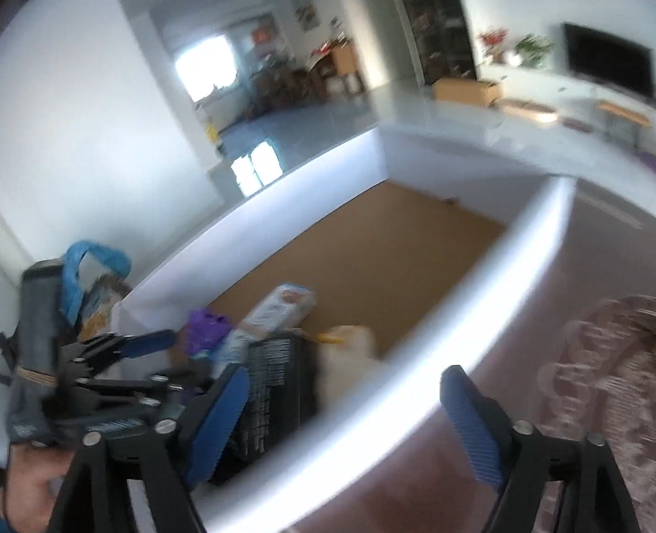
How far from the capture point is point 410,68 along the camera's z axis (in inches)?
121.32

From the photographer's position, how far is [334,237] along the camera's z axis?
406 millimetres

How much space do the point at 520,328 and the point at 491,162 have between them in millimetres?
193

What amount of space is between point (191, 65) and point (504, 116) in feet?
14.03

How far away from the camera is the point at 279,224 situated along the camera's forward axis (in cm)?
40.0

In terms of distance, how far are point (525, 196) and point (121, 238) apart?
228.7 cm

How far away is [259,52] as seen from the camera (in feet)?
12.38

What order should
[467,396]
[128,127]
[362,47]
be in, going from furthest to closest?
1. [362,47]
2. [128,127]
3. [467,396]

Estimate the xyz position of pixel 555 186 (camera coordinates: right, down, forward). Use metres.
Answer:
(0.219, -0.084, 0.207)

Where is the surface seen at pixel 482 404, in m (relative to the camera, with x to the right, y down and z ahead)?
(0.051, 0.045, 0.077)

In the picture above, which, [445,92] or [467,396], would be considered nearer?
[467,396]

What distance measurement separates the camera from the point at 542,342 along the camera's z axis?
20.4 centimetres

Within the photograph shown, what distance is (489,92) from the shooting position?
1.92m

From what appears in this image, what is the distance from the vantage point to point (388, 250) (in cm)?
35.5

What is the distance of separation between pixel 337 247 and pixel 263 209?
114 millimetres

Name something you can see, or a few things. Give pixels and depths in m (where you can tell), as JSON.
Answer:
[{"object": "dark tabletop", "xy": [430, 506], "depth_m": 0.146}, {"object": "patterned round rug", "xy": [639, 389]}]

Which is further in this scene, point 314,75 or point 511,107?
point 314,75

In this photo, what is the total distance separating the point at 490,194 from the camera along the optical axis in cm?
31.2
